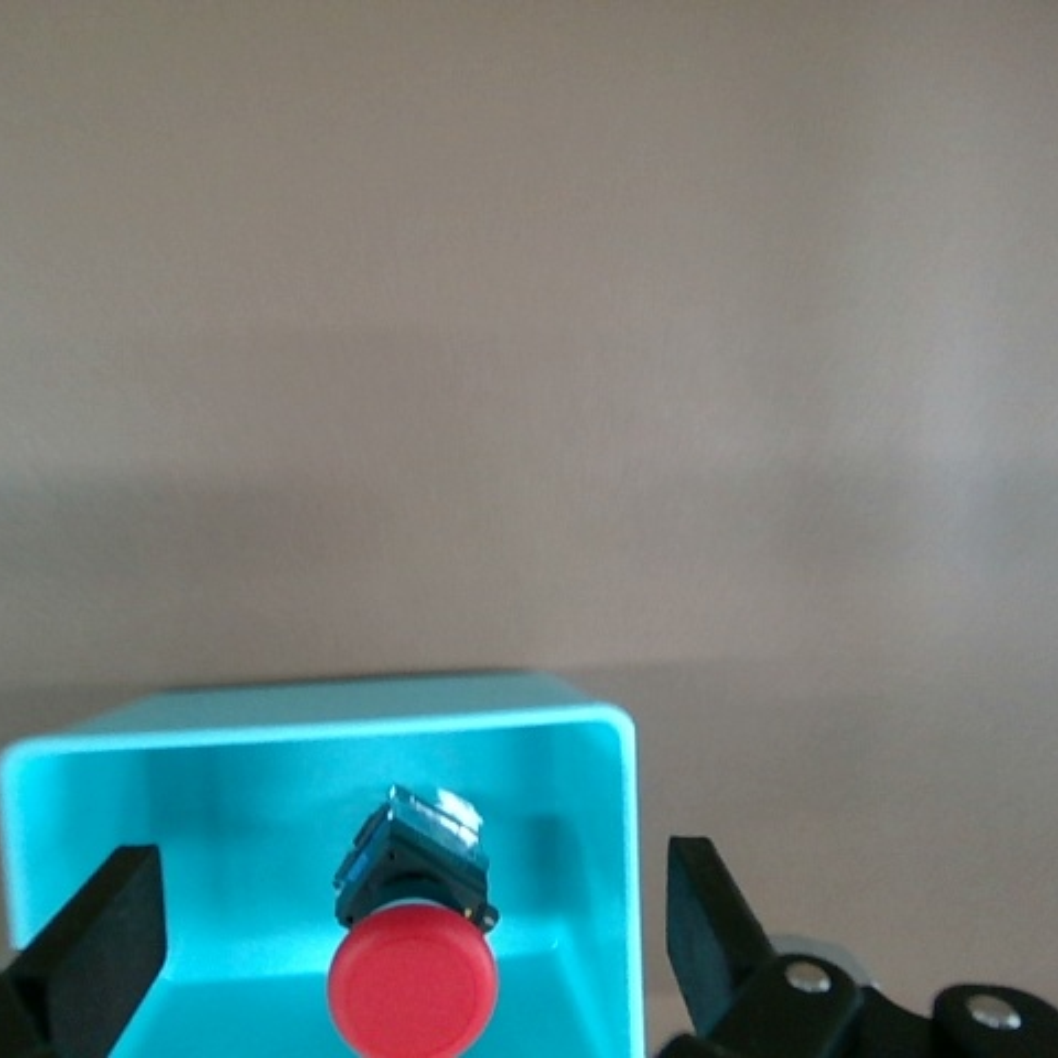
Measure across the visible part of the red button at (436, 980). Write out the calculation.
Actual span ≈ 3.7 cm
Edge pixels: (329, 980), (497, 980)
Span in pixels = 497 − 329 = 168 px
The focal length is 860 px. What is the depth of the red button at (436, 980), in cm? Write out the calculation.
Distance from the camera = focal length × actual span ÷ span in pixels = 860 × 3.7 ÷ 168 = 18.9 cm
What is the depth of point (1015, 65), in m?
0.267
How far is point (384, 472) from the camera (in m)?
0.260
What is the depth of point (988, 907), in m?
0.284
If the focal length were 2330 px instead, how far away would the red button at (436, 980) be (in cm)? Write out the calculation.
Distance from the camera = focal length × actual span ÷ span in pixels = 2330 × 3.7 ÷ 168 = 51.3 cm
